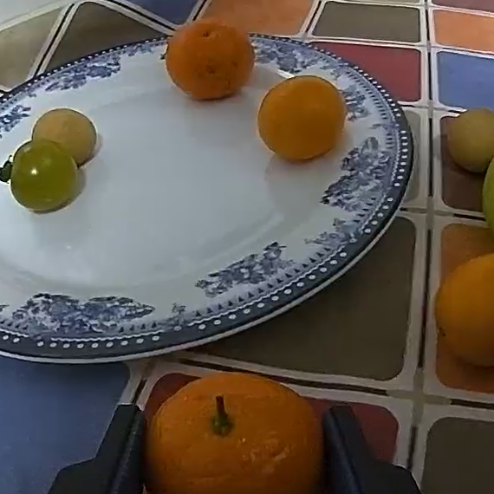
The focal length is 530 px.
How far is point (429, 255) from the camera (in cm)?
17.1
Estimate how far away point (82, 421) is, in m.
0.145
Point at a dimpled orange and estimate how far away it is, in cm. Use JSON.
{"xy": [236, 459], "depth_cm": 9.8}
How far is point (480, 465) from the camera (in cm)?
12.1
